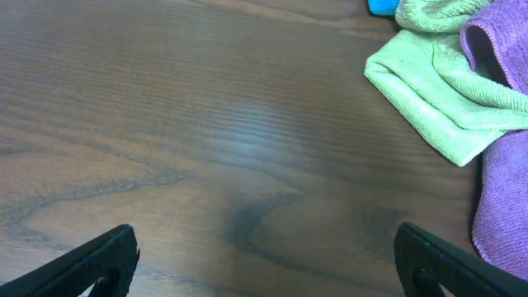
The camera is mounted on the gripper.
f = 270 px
Would tapping the green cloth at (460, 108) from the left move it closer to the middle of the image?

no

Looking at this photo's reflection in a mirror, which side of the picture is the green cloth at (460, 108) on, left or right?

left

